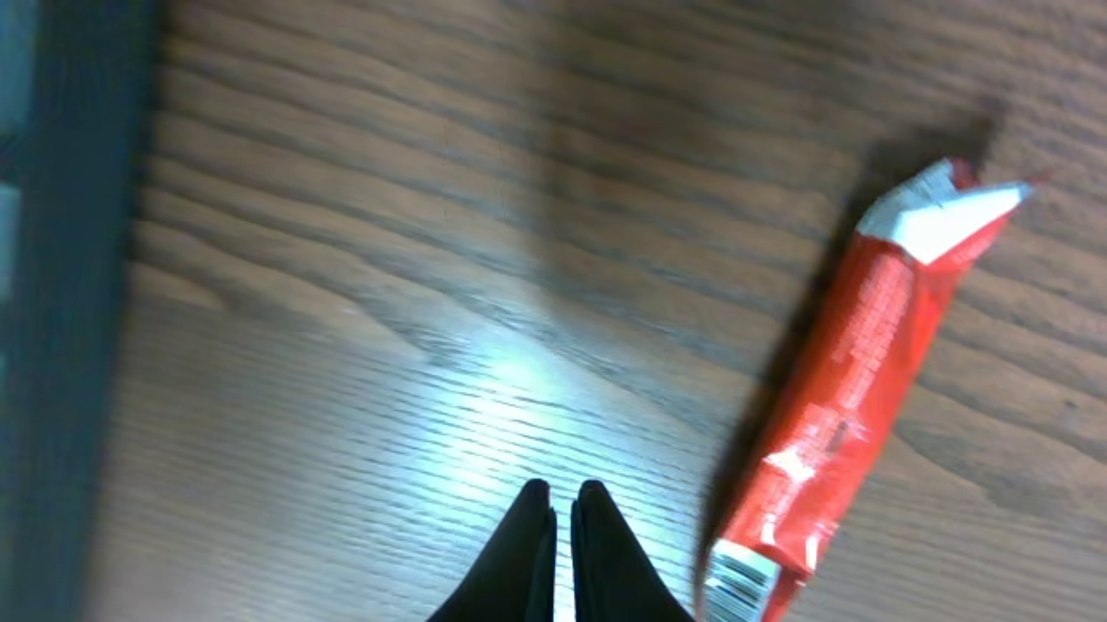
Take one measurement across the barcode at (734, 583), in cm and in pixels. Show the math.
Physical size ~ 1.7 cm
Edge pixels: (708, 579), (773, 591)
Size in pixels = sqrt((773 - 708)**2 + (591 - 579)**2) = 66 px
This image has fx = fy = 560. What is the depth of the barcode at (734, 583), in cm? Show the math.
Depth = focal length * physical size / size in pixels = 560 * 1.7 / 66 = 14.4 cm
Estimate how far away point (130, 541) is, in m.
0.18
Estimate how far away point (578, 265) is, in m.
0.15
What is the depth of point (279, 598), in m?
0.18
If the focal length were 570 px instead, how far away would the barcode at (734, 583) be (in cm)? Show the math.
Depth = focal length * physical size / size in pixels = 570 * 1.7 / 66 = 14.7 cm
